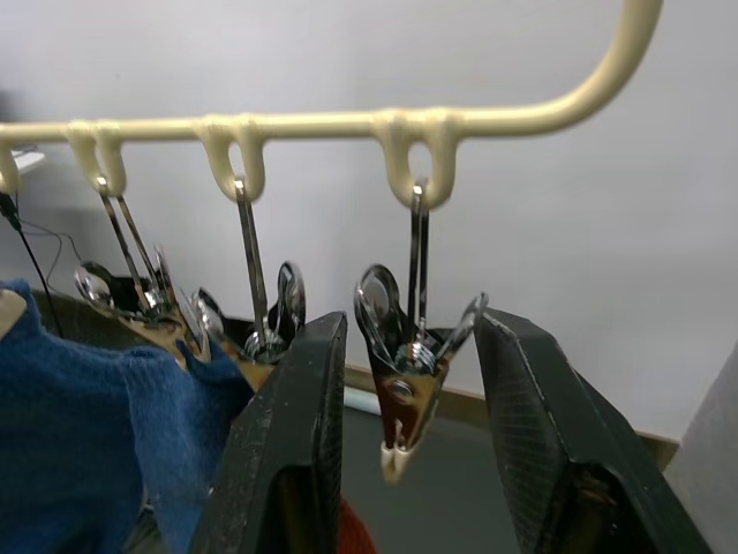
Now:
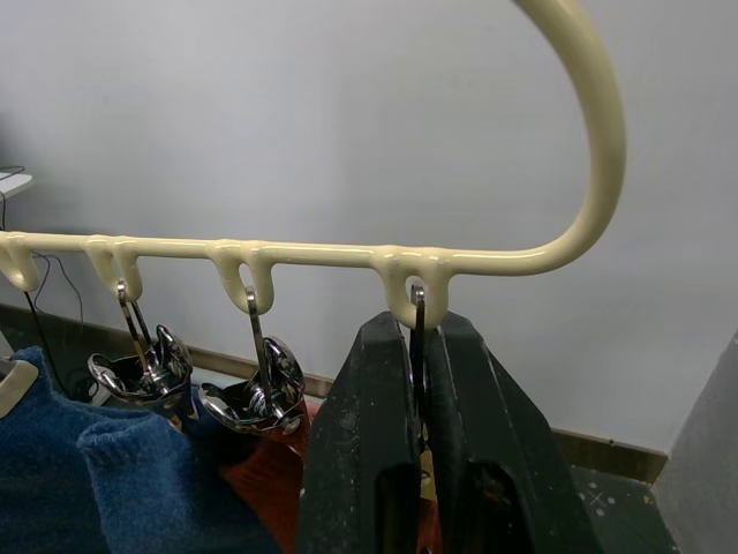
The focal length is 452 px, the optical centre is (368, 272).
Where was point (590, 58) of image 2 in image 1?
out of view
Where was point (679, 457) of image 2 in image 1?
[692, 445]
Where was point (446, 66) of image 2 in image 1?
[459, 40]
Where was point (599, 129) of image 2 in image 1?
out of view
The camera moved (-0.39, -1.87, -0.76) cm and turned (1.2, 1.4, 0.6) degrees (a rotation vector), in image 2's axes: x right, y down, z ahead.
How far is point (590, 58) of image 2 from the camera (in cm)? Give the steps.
In image 1: out of view, so can't triangulate
Depth ≈ 6.3 cm
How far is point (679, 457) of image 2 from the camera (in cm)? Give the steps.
In image 1: (692, 445)
Lens distortion: small
Without the rotation = (692, 445) rotated by (-1.2, -1.4, -0.6) degrees = (680, 450)
Disparity in y = 450 - 457 = -7 px, too small to triangulate
Depth ≈ 86.9 cm
